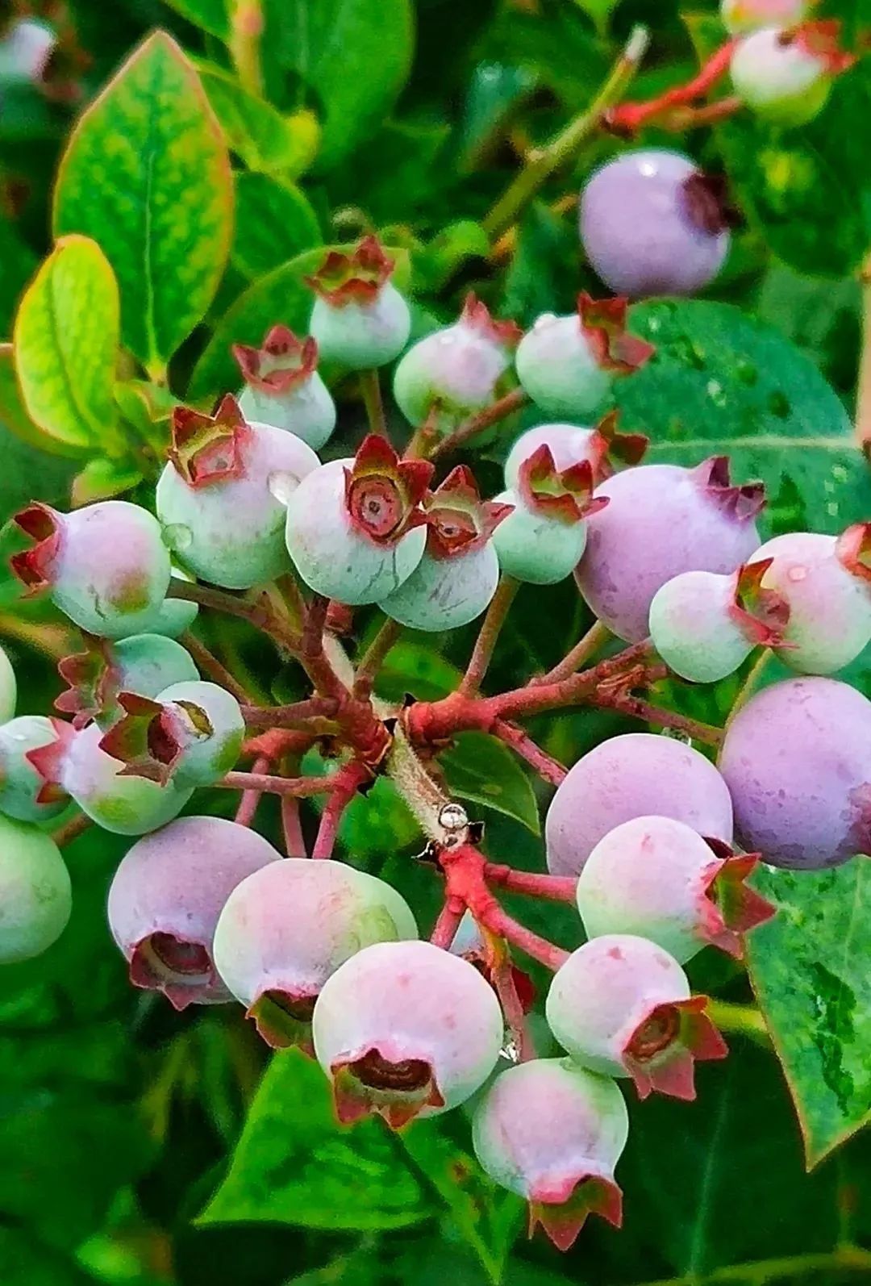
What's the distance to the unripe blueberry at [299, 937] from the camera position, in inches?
5.0
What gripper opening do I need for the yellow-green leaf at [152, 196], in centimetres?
1.6
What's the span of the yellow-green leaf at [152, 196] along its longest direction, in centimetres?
2.9
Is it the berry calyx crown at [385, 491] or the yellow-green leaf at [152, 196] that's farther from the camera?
yellow-green leaf
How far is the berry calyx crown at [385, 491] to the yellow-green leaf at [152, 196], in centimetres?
7.4
